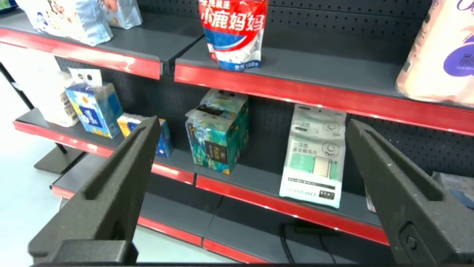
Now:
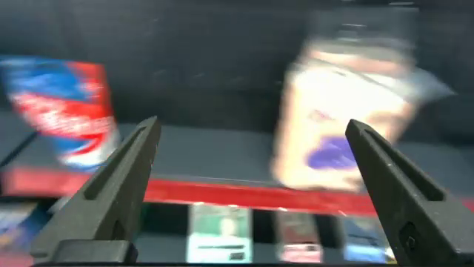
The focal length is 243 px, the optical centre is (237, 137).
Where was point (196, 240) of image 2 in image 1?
[288, 172]
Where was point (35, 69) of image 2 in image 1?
out of view
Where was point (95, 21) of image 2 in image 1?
out of view
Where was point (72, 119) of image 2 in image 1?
[234, 16]
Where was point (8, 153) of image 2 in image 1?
[171, 55]
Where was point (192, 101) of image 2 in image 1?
[307, 38]
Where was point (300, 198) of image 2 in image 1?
[422, 107]
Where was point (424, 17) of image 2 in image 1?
out of view
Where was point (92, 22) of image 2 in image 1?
out of view
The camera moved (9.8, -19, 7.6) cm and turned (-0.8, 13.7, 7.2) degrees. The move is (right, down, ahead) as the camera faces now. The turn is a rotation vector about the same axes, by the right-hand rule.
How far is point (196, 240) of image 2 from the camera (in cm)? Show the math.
Same point in image 1: (288, 172)
Lens distortion: small
Without the rotation = (288, 172) rotated by (0.8, -13.7, -7.2) degrees = (233, 165)
Parallax in y = 165 - 240 = -75 px
Pixels from centre = 165 - 137 = 28 px
Depth = (focal length · move down - pixels from centre · move ahead) / parallax = (243 · (-19) - 28 · 7.6) / (-75) = (-4617 - 212.8) / (-75) = -4829.8 / (-75) = 64.4 cm
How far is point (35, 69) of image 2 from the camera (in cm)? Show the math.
Same point in image 1: out of view, so can't triangulate
Depth ≈ 30.7 cm
